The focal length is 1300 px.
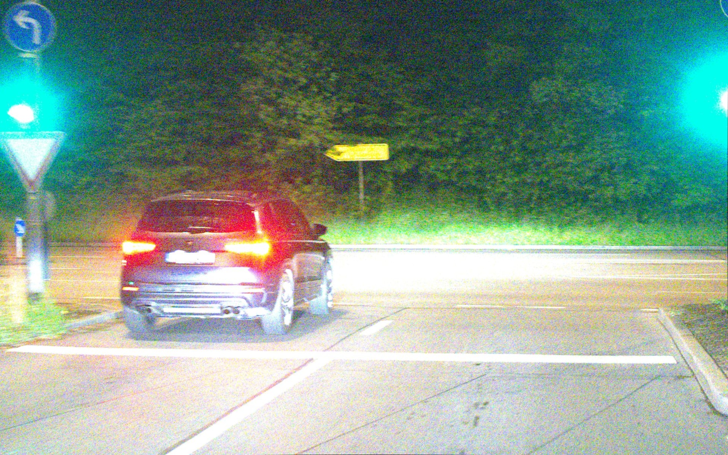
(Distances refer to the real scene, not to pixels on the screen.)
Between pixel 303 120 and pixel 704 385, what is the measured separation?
31.9 metres

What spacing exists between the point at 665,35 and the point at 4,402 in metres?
31.6

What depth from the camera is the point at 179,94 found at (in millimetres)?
44857

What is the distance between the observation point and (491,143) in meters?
42.3

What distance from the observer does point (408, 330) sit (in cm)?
1477

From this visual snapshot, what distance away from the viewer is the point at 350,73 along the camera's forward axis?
1717 inches

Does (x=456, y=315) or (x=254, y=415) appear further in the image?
(x=456, y=315)

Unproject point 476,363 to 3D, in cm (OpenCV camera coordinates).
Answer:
(107, 129, 1209)

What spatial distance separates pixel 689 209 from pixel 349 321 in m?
25.5

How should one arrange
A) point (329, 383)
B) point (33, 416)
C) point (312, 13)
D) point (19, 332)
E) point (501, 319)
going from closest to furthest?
point (33, 416) → point (329, 383) → point (19, 332) → point (501, 319) → point (312, 13)

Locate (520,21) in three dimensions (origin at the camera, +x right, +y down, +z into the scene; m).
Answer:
(5.00, -6.29, 40.88)

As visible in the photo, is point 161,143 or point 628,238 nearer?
point 628,238

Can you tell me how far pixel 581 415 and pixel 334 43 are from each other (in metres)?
32.0

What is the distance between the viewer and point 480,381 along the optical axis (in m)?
10.8

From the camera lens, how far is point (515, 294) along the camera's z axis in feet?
68.0

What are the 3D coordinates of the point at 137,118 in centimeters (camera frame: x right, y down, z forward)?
(-759, -350, 4395)

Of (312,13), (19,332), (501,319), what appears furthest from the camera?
(312,13)

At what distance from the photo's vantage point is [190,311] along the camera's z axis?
1332cm

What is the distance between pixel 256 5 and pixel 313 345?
33145 millimetres

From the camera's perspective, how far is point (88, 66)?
1800 inches

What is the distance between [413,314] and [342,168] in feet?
87.3

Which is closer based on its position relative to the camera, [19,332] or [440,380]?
[440,380]

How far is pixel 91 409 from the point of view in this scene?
9372 millimetres
